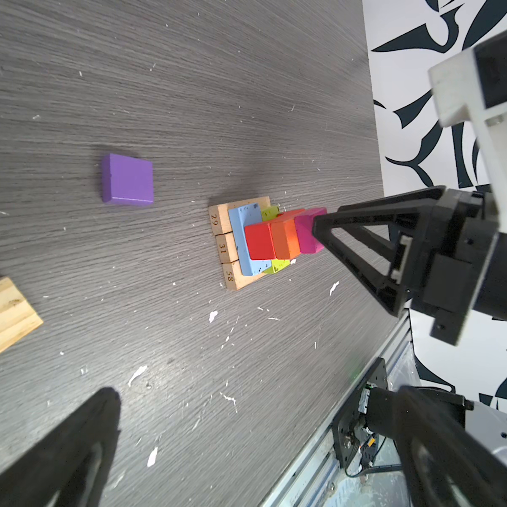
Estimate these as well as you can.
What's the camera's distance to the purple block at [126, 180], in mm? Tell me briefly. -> Depth: 193 millimeters.
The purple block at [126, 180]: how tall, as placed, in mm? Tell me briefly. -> I'd say 15 millimeters.
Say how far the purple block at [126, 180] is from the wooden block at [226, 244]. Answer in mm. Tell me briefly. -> Looks like 99 millimeters.
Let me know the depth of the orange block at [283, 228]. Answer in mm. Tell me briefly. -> Around 224 millimeters.
